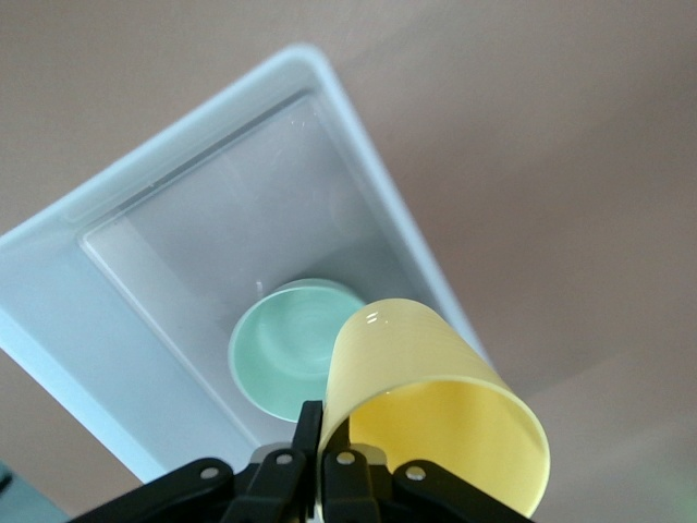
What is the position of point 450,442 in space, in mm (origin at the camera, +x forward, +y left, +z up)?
(201, -47, -85)

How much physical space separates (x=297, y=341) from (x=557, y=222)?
9.17 inches

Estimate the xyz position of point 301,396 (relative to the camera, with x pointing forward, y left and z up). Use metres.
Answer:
(0.362, 0.044, -0.111)

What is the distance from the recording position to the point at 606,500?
0.450 metres

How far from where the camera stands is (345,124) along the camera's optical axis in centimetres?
30.0

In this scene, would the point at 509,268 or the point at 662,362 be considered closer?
the point at 509,268

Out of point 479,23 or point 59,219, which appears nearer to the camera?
point 479,23

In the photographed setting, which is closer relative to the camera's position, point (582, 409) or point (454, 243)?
point (454, 243)

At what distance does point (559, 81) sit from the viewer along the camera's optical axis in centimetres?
29.5

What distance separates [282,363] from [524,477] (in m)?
0.243

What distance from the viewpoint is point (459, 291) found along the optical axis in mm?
352

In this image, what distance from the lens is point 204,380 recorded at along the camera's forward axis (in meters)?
0.374

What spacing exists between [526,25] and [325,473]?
0.302m

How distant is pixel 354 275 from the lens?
342mm

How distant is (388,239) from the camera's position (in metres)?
0.332

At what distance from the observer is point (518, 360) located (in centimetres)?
38.0

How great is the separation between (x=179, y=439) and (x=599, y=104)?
0.435m

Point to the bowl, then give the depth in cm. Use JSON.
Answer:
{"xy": [278, 348], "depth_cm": 36.3}
